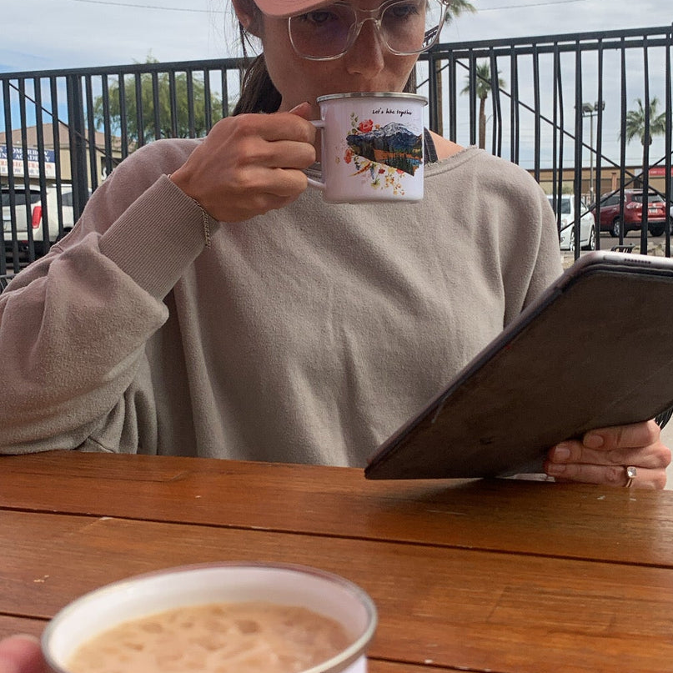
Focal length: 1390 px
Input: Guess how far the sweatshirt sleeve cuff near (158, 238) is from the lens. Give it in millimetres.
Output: 956 mm.
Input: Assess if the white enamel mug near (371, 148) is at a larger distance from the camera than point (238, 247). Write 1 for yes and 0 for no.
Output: 0
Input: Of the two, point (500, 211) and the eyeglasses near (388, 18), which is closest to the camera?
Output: The eyeglasses near (388, 18).
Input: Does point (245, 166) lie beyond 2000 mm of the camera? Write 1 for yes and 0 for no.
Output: 0
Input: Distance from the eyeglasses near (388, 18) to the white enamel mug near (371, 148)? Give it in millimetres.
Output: 155 mm.
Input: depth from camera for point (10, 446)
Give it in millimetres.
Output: 989 mm.
